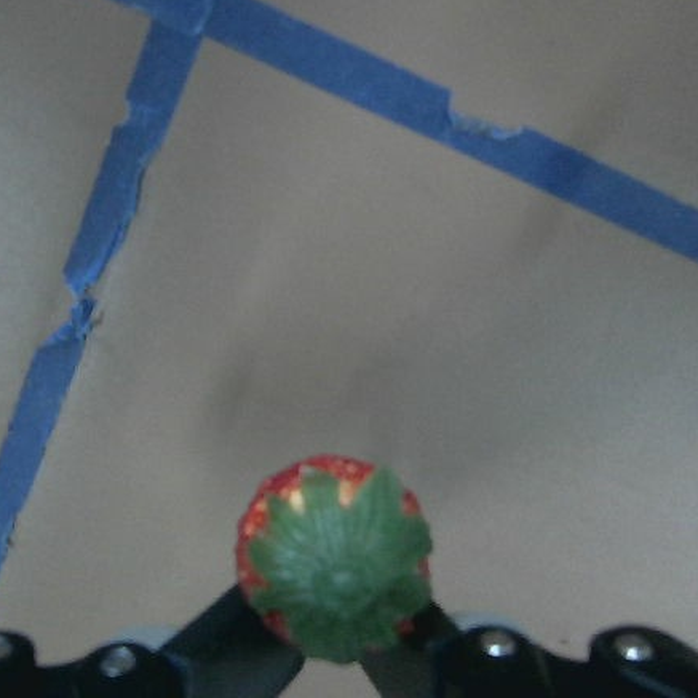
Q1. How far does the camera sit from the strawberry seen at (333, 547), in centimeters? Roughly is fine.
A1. 11 centimeters

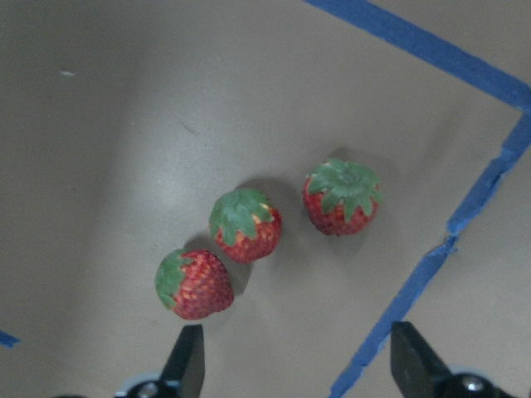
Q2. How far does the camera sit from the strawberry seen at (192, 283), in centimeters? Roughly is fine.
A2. 17 centimeters

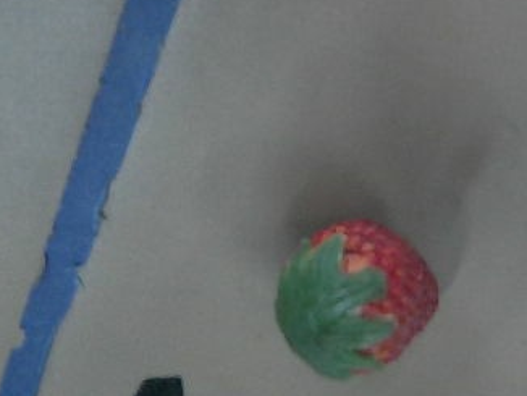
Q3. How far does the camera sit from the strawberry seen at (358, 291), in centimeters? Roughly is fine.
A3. 14 centimeters

